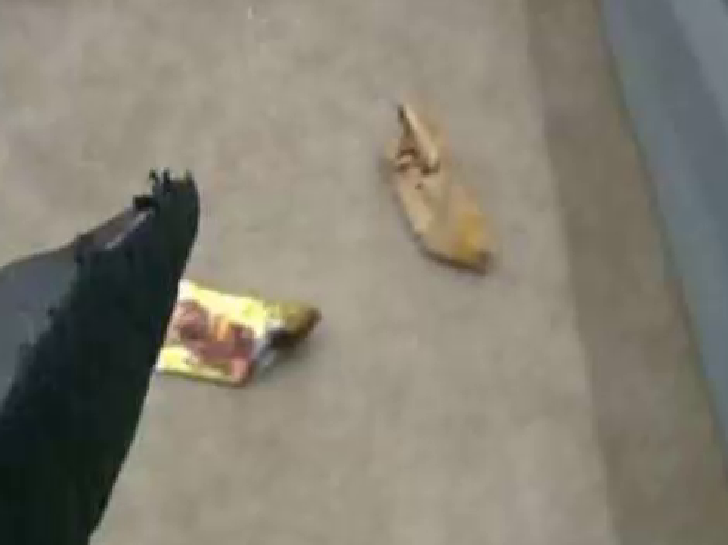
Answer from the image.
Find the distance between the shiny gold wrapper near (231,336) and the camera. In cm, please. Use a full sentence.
The z-distance from the camera to the shiny gold wrapper near (231,336) is 68.5 centimetres.
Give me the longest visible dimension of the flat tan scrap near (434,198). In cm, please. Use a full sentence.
The actual length of the flat tan scrap near (434,198) is close to 16.3 centimetres.
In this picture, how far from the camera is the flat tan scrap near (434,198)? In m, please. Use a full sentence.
The camera is separated from the flat tan scrap near (434,198) by 0.804 metres.
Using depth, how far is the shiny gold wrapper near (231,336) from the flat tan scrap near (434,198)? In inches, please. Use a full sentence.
The actual distance between the shiny gold wrapper near (231,336) and the flat tan scrap near (434,198) is close to 9.3 inches.
